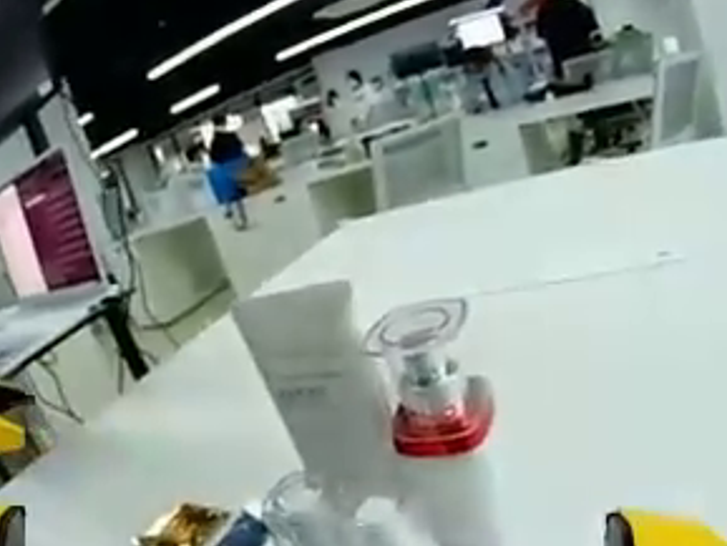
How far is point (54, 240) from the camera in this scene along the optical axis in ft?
2.553

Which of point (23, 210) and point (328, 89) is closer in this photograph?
point (23, 210)

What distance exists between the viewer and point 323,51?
5425 mm

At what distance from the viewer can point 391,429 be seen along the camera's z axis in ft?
0.682

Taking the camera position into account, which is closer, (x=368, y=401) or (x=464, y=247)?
(x=368, y=401)

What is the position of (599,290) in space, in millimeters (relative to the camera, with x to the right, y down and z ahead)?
(255, 19, 533)

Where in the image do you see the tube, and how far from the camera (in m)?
(318, 378), 0.216 m

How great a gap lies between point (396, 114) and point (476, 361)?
15.929ft

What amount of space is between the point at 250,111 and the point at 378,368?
549.8 cm

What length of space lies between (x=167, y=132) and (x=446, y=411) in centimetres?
554.1

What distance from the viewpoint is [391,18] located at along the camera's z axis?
5.221m

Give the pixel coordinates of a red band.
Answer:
(438,446)

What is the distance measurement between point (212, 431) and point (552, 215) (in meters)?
0.629

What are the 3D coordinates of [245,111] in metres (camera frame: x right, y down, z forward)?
(-1.217, -1.700, 5.312)

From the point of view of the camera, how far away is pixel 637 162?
97.6 cm

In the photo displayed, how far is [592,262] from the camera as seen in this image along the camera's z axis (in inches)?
23.84

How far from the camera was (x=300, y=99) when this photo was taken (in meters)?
5.411

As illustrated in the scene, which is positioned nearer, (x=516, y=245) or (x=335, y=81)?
(x=516, y=245)

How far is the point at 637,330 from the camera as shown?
43.1cm
